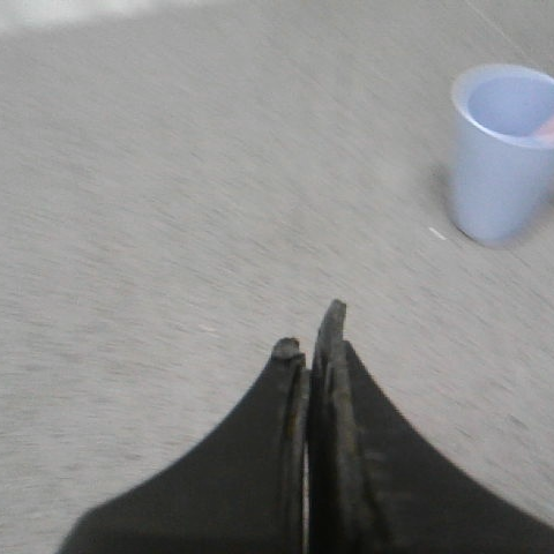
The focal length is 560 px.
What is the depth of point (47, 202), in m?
0.464
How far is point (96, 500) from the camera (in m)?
0.311
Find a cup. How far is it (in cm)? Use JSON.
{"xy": [507, 167], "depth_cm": 36.0}
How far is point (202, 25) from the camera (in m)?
0.646
